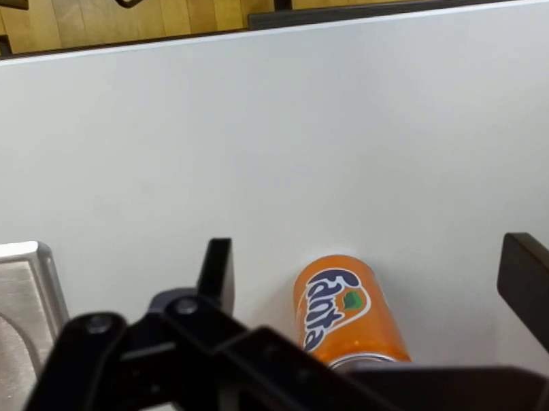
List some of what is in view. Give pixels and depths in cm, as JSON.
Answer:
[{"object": "can", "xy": [351, 312], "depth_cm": 26.1}]

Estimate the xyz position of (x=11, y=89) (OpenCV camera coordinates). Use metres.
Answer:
(-0.153, -0.068, 0.288)

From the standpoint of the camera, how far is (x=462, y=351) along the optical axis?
349 millimetres

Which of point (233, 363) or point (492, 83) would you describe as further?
point (492, 83)

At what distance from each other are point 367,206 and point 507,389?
0.228 meters

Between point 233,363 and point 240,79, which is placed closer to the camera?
point 233,363

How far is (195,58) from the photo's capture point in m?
0.281

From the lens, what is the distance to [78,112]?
0.959 feet

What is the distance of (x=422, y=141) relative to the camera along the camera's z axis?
0.297 meters

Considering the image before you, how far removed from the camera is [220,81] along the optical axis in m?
0.286

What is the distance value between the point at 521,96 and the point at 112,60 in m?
0.236

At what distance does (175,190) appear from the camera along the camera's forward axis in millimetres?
309

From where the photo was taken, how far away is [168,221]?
1.038 feet

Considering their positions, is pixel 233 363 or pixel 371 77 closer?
pixel 233 363

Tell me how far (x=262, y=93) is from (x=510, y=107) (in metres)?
0.145

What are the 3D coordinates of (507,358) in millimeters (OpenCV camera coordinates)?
(164, 107, 351)

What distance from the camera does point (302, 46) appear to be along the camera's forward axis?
27.8cm

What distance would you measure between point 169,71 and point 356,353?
0.183 m
